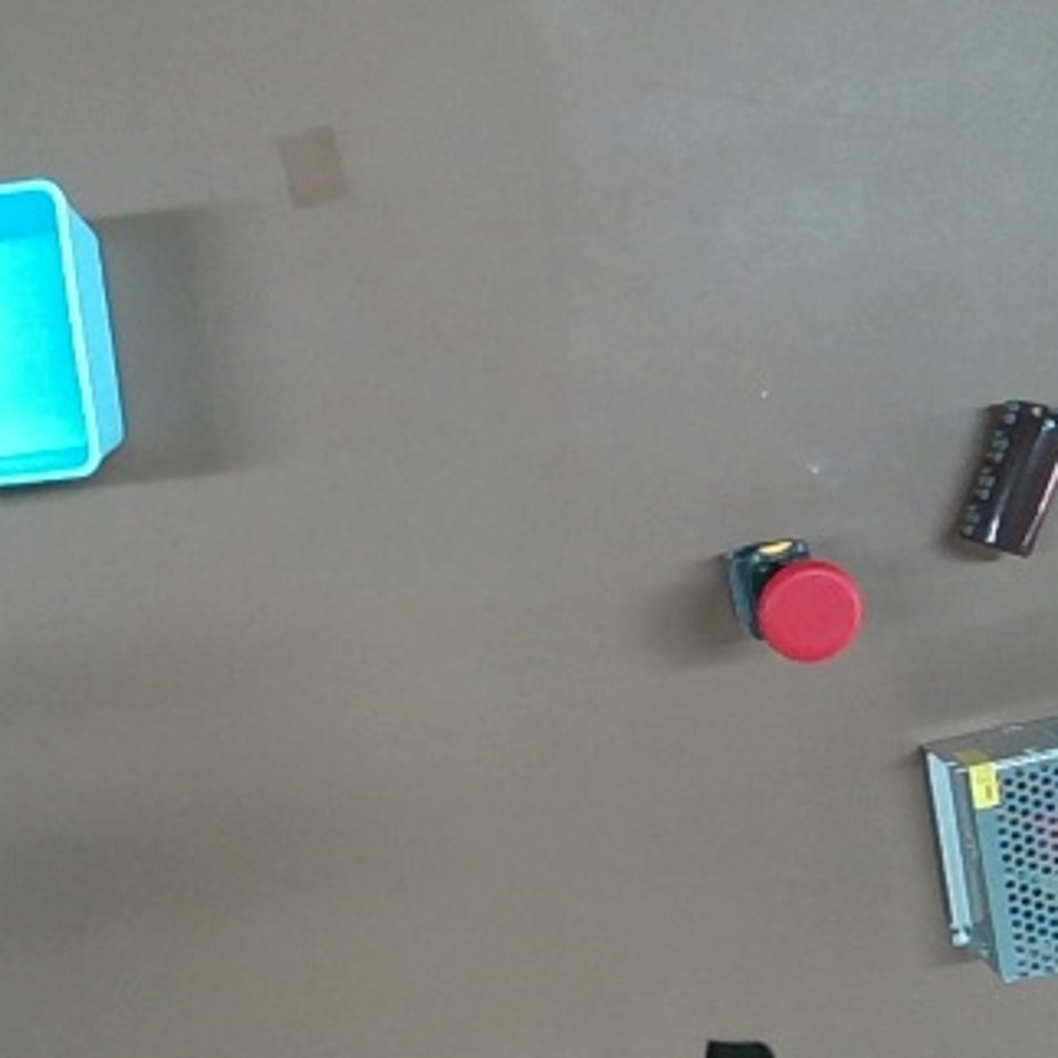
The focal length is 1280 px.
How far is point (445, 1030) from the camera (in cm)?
58.5
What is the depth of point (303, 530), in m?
0.548
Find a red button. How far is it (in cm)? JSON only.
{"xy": [809, 612], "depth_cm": 47.7}
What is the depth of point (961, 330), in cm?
53.2
